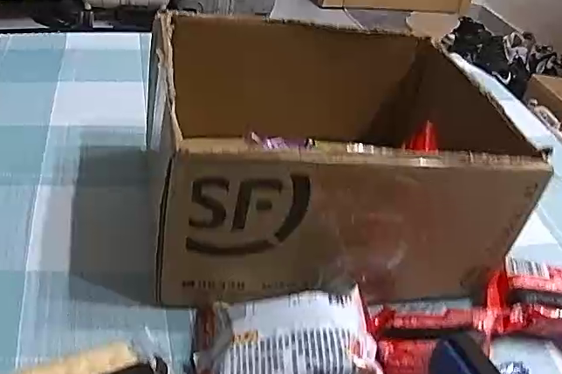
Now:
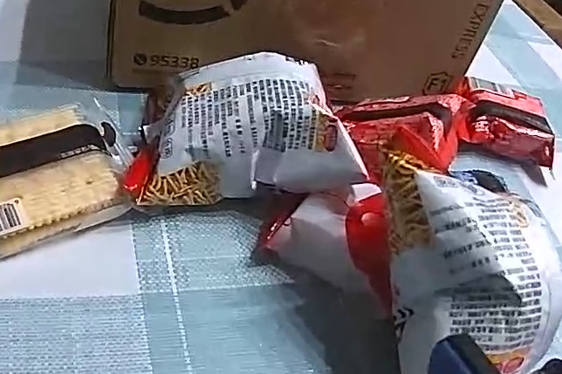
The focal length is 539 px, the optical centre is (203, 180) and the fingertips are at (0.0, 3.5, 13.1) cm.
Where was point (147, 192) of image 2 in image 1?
out of view
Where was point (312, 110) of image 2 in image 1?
[352, 363]
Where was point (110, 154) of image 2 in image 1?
out of view
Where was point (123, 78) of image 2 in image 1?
[171, 297]
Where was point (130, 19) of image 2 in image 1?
[178, 252]
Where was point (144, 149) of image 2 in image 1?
out of view
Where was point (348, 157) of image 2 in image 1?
out of view
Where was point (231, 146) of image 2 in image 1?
out of view
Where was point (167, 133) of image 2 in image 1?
out of view
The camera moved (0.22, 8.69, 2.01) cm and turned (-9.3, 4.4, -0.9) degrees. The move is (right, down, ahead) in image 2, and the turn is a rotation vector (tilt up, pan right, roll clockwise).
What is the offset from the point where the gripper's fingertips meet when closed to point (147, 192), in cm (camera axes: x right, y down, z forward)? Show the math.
Same point in image 1: out of view, so can't triangulate
Estimated depth: about 26.3 cm
Right of the camera = (x - centre x) * depth / focal length = (147 - 203) * 26.3 / 539 = -2.7 cm
Down from the camera = (y - centre y) * depth / focal length = (192 - 180) * 26.3 / 539 = 0.6 cm
Offset = (right, down, depth) - fingertips = (-2.7, 0.6, 26.3) - (0.0, 3.5, 13.1) = (-2.7, -2.9, 13.2) cm
Between the fingers? no
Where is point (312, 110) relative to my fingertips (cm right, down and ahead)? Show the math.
Same point in image 1: (352, 363)
Lens distortion: too large to triangulate
Estimated depth: about 25.9 cm
Right of the camera: about 5.4 cm
Down from the camera: about -3.4 cm
Offset = (right, down, depth) - fingertips = (5.4, -3.4, 25.9) - (0.0, 3.5, 13.1) = (5.4, -6.9, 12.8) cm
Between the fingers? no
